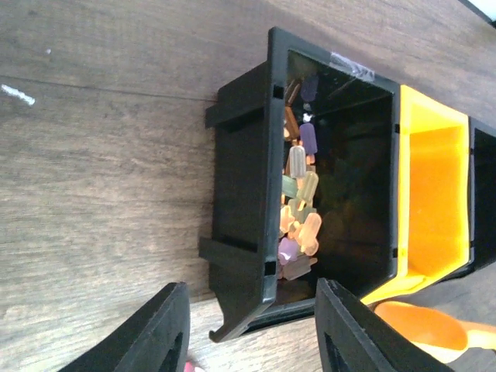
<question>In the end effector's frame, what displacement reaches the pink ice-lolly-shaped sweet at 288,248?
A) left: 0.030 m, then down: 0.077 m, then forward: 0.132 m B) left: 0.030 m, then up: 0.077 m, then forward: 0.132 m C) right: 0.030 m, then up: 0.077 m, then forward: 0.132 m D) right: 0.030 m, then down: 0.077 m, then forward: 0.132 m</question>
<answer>D) right: 0.030 m, then down: 0.077 m, then forward: 0.132 m</answer>
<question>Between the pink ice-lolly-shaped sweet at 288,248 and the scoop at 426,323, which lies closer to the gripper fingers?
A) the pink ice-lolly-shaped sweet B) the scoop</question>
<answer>A) the pink ice-lolly-shaped sweet</answer>
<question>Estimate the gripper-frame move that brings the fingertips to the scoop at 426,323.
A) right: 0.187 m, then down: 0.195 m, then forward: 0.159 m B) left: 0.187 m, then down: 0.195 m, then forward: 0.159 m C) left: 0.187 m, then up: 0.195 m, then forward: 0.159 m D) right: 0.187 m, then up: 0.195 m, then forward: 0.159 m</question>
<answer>A) right: 0.187 m, then down: 0.195 m, then forward: 0.159 m</answer>
